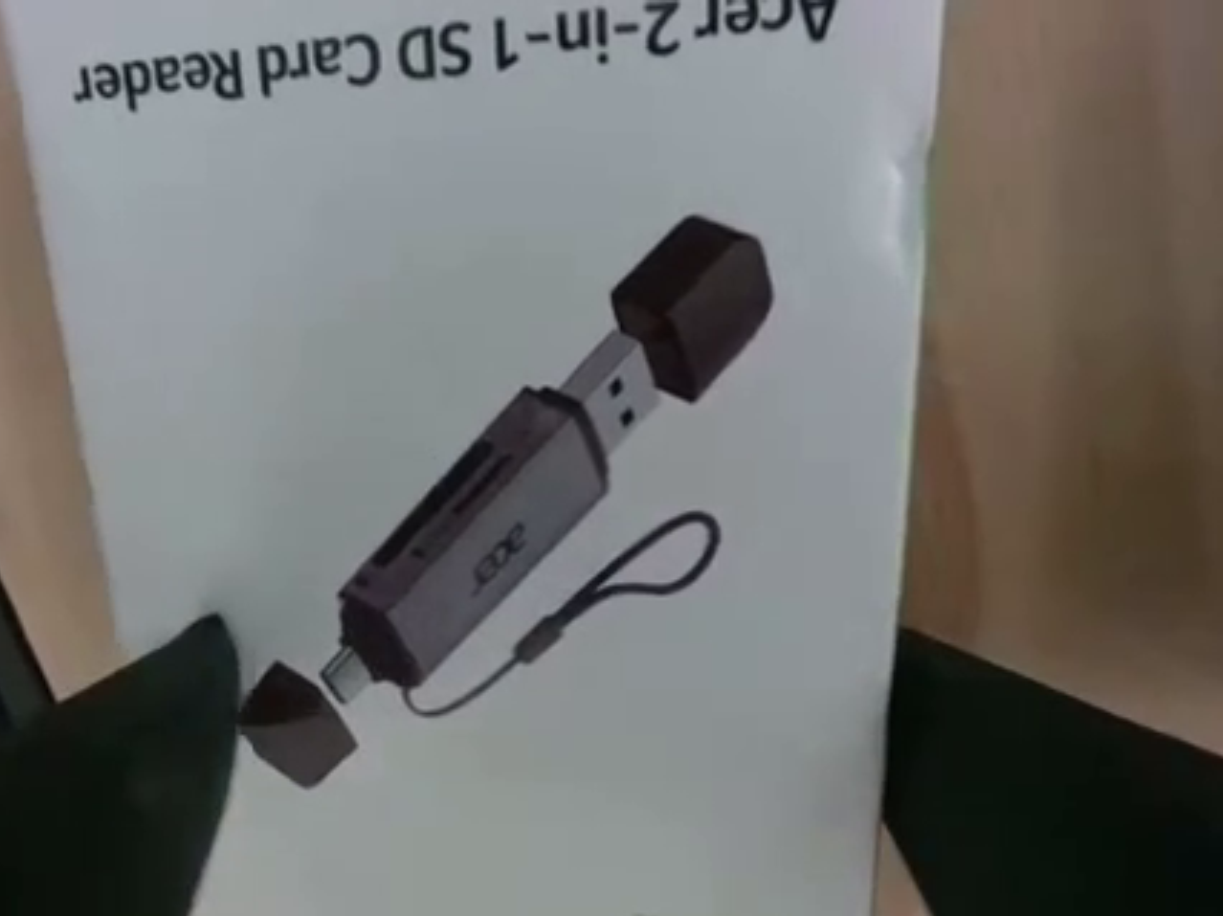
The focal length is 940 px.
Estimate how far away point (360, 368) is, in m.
0.087
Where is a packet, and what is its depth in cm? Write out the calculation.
Location: (512, 343)
Edges: (93, 508), (905, 508)
Size in the image = 905 − 93 = 812 px
Physical size ≈ 7.9 cm
Depth = focal length × physical size / size in the image = 940 × 7.9 / 812 = 9.1 cm
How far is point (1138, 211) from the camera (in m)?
0.087
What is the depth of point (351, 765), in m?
0.101
